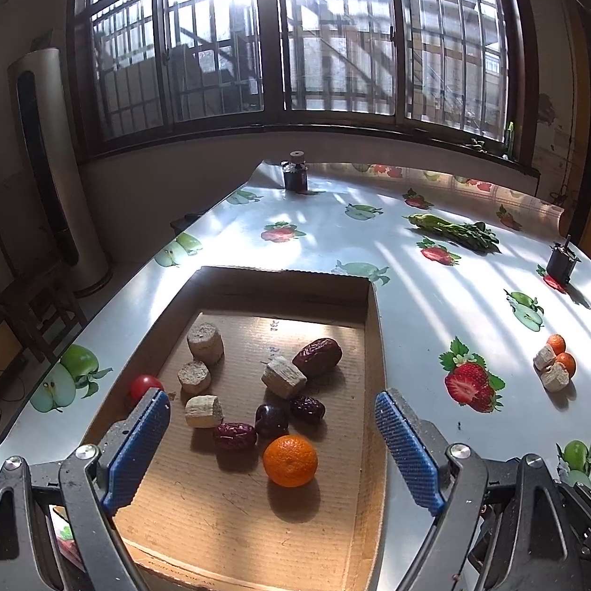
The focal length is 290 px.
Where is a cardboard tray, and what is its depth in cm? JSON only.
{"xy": [207, 523], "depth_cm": 15.6}
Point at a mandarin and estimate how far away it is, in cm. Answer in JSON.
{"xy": [291, 462], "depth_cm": 16.5}
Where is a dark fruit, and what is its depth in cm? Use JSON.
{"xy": [307, 408], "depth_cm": 21.0}
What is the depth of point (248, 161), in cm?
129.9
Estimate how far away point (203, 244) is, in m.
0.45
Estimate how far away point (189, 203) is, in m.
1.52
